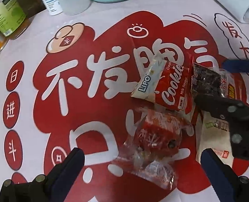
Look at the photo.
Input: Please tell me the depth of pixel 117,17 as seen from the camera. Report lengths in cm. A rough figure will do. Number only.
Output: 22
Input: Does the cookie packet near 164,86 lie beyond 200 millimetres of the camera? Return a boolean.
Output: False
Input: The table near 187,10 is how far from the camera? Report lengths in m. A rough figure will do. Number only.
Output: 0.22
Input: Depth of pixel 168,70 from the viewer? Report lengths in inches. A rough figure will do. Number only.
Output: 6
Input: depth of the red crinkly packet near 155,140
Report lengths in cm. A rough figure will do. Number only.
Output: 12
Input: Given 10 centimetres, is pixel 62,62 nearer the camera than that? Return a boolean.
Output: False
